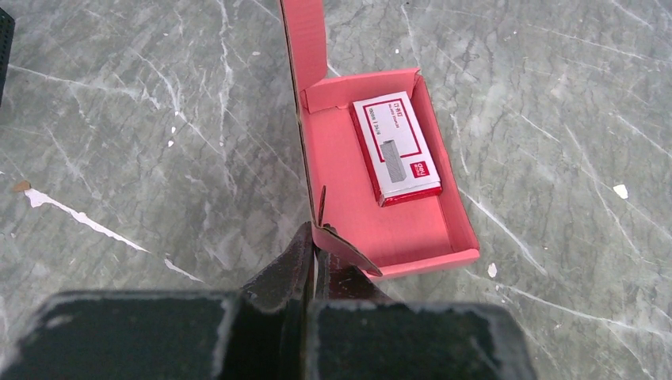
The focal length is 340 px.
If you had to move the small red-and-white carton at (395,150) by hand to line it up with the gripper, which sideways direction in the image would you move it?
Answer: Left.
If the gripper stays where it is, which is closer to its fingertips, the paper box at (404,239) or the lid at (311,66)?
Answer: The paper box.
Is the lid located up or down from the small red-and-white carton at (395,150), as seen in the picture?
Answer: Up.
